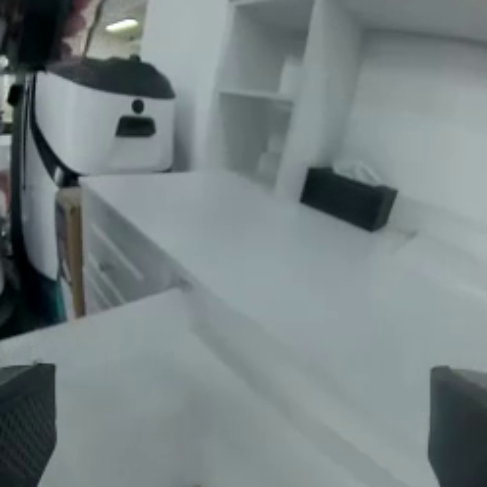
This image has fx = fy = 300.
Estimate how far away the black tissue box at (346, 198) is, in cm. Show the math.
True size ≈ 21.9 cm
Endpoints: (303, 184), (389, 212)
Size in pixels = √((389 − 303)² + (212 − 184)²) = 90 px
Distance = focal length × true size ÷ size in pixels = 300 × 21.9 ÷ 90 = 73.0 cm
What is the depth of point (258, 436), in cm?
29.2
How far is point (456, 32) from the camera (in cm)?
51.8
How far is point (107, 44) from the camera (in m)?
5.005
